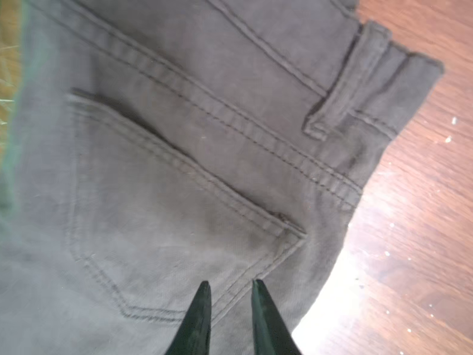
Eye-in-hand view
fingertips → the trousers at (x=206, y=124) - 8.6 cm.
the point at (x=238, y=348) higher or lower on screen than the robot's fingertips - Lower.
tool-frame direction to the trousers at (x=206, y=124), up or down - Up.
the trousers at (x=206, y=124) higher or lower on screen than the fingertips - Higher.
